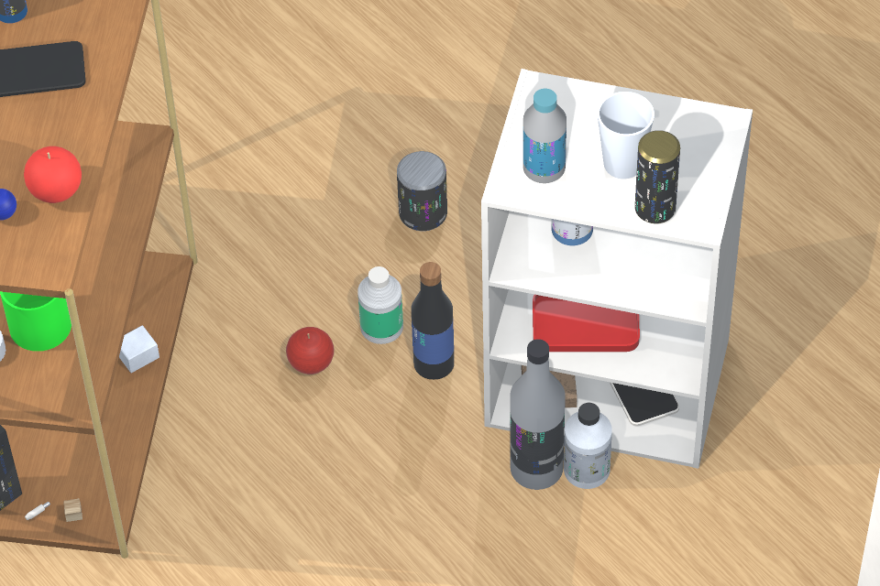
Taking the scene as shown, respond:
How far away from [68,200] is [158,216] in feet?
2.569

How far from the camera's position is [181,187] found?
4261 millimetres

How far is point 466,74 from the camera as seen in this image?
462.1 centimetres

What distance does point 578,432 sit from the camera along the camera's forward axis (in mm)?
4081

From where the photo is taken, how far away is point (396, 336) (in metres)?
4.323

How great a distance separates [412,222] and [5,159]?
2.851 ft

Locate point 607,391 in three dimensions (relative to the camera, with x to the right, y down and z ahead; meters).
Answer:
(0.243, 0.143, 4.256)

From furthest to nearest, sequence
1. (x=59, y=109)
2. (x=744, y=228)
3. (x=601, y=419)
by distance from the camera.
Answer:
(x=744, y=228) > (x=601, y=419) > (x=59, y=109)

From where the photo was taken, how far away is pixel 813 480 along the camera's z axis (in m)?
4.171

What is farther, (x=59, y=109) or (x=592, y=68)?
(x=592, y=68)

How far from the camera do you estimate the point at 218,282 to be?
439.5 centimetres

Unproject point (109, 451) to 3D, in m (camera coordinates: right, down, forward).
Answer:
(-0.475, 0.228, 4.206)

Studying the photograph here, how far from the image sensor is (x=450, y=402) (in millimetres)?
4261

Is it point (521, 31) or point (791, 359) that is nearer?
point (791, 359)

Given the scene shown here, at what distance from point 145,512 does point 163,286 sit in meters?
0.386

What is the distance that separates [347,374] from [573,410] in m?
0.336

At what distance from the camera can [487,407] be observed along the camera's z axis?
419.4 cm

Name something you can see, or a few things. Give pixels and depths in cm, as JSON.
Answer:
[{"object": "can", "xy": [657, 177], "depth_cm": 368.9}, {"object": "block", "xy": [138, 349], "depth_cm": 426.5}]
